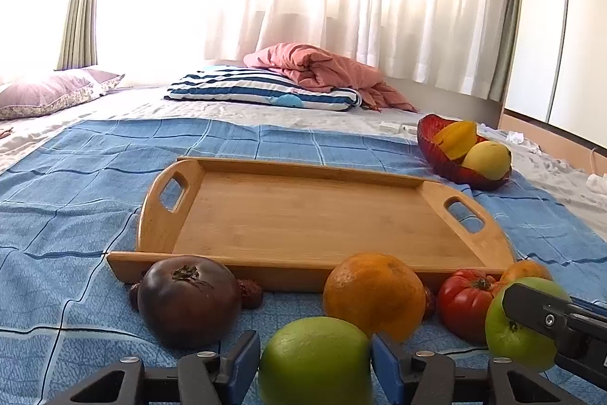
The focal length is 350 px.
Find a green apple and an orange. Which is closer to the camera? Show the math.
Green apple: at (315, 372), depth: about 12.8 cm
Orange: at (375, 293), depth: about 20.5 cm
Comparison: 12.8 < 20.5
Closer to the camera: green apple
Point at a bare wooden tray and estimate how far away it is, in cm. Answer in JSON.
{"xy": [320, 219], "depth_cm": 37.0}
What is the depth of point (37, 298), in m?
0.191
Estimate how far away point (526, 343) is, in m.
0.163
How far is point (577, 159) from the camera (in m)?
1.122
